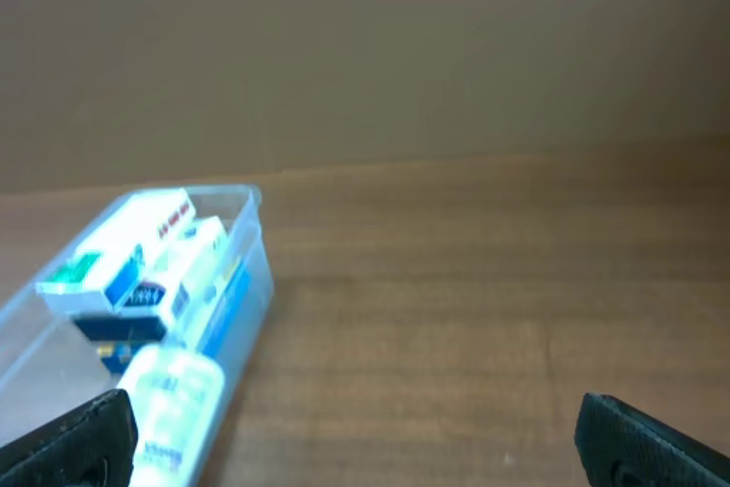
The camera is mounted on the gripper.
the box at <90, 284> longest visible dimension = 124mm.
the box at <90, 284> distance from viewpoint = 289mm.
